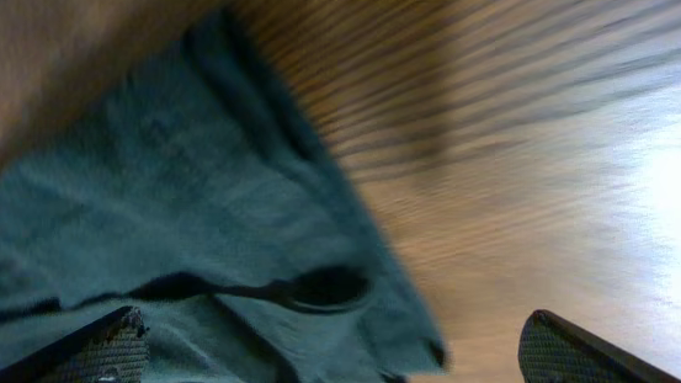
What is the distance between the camera and the spot at <211, 323> in meters? Round it. Leave out the unit. 0.20
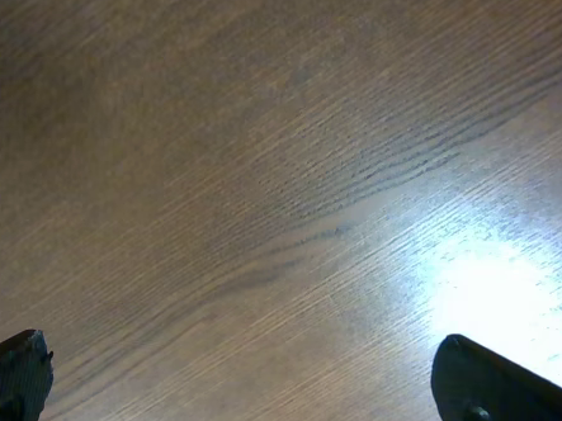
What is the distance between the camera and the spot at <529, 67> in meters? Round it. Leave out the unit. 0.25
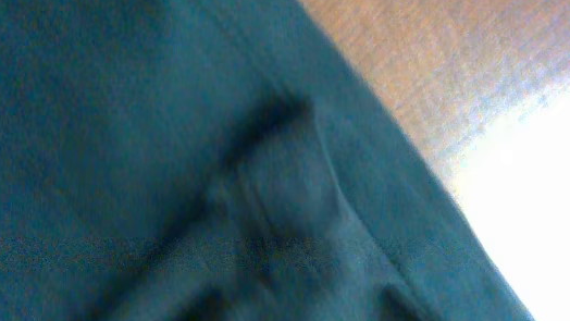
What is the distance between the camera and the spot at <110, 57> in meters? Round it. Leave out the unit. 0.13
